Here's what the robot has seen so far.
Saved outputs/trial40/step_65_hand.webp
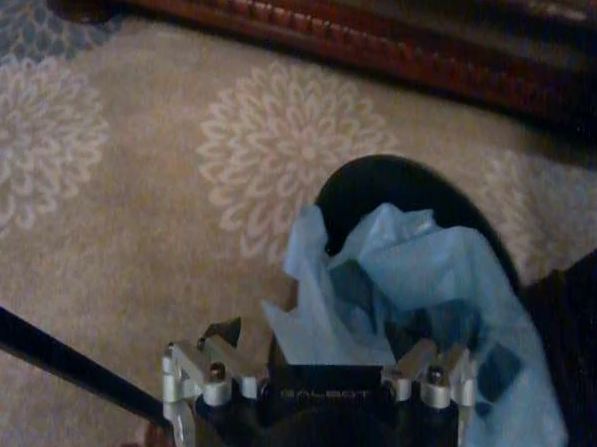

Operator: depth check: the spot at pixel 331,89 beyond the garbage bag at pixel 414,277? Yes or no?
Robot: yes
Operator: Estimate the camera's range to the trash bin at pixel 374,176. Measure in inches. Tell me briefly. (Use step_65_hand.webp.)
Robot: About 14.9 inches from the camera.
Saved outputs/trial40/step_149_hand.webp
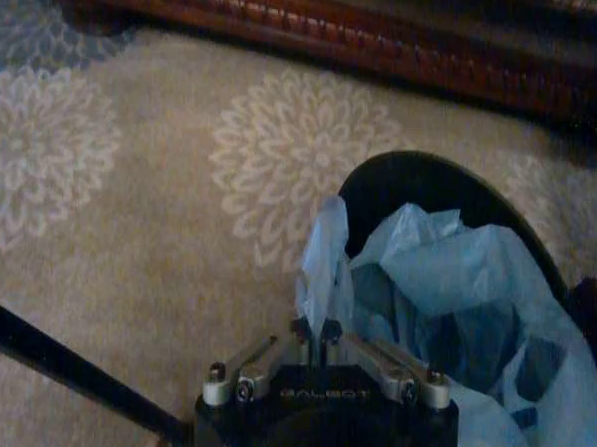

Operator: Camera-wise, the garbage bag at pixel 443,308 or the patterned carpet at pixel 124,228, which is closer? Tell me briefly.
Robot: Should be the garbage bag.
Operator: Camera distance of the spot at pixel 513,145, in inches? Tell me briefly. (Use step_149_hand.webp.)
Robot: Approximately 31.4 inches.
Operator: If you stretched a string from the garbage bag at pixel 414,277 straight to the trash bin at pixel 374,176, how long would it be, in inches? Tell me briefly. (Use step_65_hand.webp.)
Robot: Just about 3.8 inches.
